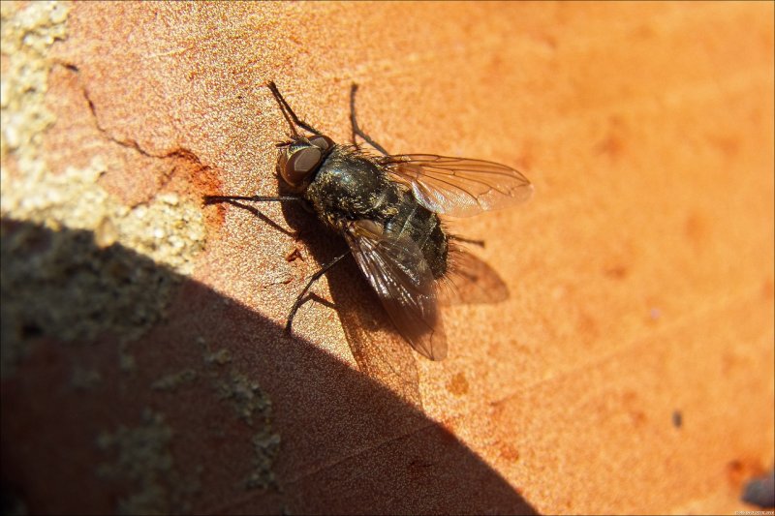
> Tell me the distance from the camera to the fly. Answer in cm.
Approximately 3.5 centimeters.
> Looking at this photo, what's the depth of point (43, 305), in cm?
Approximately 2.7 centimeters.
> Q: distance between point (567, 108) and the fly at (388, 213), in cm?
Approximately 1.0 centimeters.
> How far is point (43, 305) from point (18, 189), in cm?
Approximately 0.4 centimeters.
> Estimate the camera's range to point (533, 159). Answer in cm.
Approximately 3.7 centimeters.
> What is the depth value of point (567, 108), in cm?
Approximately 3.9 centimeters.
